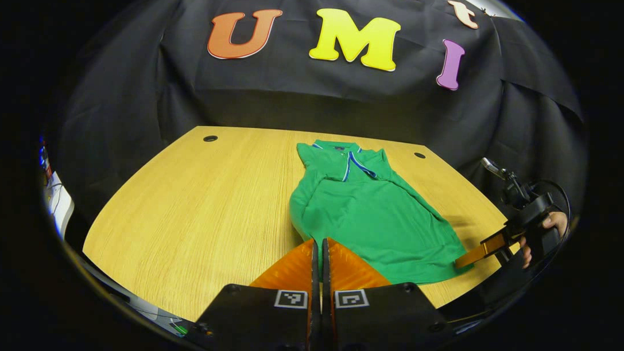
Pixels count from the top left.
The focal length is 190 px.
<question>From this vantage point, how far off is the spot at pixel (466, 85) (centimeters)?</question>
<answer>49.0cm</answer>
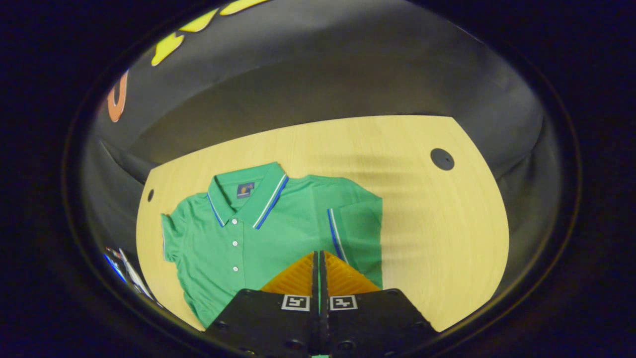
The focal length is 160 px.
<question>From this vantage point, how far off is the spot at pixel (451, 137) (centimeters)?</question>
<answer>25.5cm</answer>
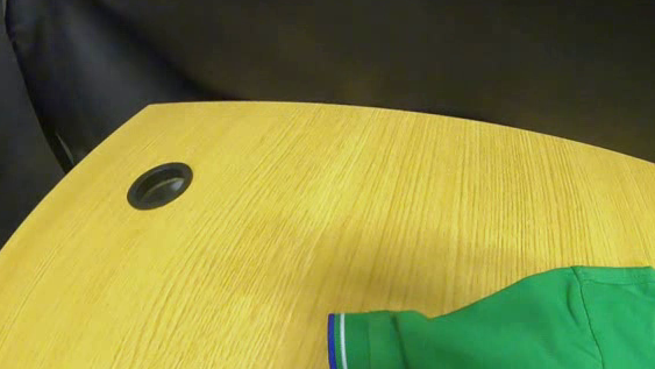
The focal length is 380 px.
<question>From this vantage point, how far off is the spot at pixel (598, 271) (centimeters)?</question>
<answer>16.1cm</answer>
